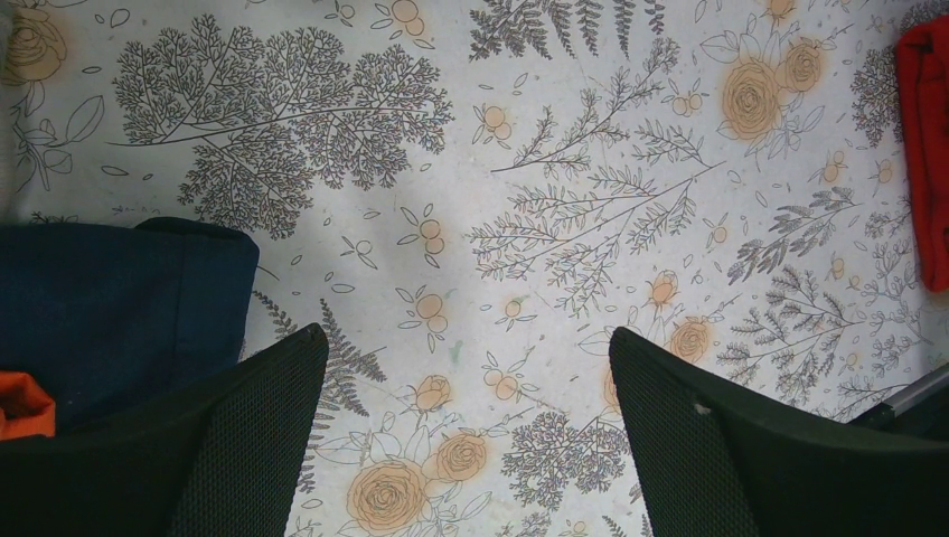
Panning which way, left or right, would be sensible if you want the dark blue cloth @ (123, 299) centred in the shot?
left
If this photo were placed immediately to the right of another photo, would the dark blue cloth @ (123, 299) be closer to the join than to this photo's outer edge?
yes
